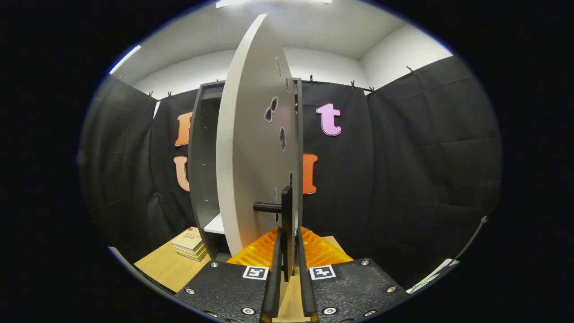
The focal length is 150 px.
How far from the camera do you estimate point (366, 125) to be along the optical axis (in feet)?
3.355

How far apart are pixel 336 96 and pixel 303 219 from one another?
1105mm

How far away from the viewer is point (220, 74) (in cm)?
123.6

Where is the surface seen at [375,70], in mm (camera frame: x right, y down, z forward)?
(1114, -1478, 1275)

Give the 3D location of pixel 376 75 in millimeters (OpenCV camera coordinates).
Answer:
(1108, -1374, 1288)

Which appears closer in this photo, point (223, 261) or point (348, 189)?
point (223, 261)

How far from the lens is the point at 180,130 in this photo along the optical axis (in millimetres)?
893

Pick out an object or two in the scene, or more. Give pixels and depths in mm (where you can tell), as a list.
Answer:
- wooden worktop (166,267)
- black handle (284,224)
- pale shelf (215,224): 494 mm
- cabinet door (251,148)

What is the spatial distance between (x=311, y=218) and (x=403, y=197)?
2.268ft

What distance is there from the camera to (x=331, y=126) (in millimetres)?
1003

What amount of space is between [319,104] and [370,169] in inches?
26.97

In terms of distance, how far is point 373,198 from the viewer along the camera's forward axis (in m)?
1.011

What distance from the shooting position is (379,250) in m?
0.851

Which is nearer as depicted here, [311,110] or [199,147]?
[199,147]

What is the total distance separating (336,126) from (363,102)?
0.403 m

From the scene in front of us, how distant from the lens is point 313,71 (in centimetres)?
141.8

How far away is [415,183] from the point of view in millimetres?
705

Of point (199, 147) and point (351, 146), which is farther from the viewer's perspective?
point (351, 146)
